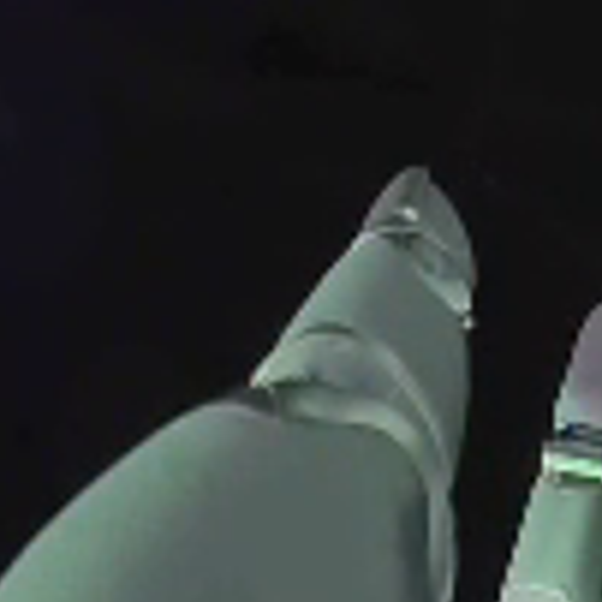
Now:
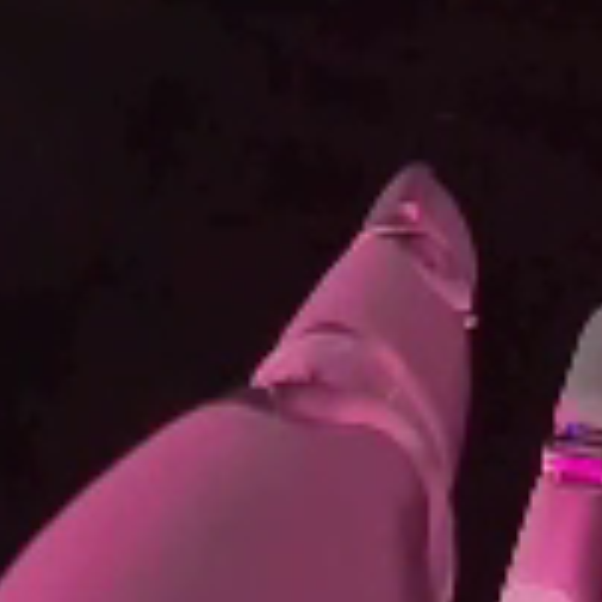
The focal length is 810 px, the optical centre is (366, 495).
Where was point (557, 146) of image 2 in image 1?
[587, 197]
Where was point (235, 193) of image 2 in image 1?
[269, 246]
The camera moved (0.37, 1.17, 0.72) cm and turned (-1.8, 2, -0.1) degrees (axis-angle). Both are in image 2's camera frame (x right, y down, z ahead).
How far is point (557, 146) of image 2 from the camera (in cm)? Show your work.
Match in image 1: (587, 197)
Lens distortion: too large to triangulate
Depth ≈ 60.0 cm
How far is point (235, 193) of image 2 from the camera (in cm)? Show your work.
Match in image 1: (269, 246)
Lens distortion: too large to triangulate
Depth ≈ 63.1 cm
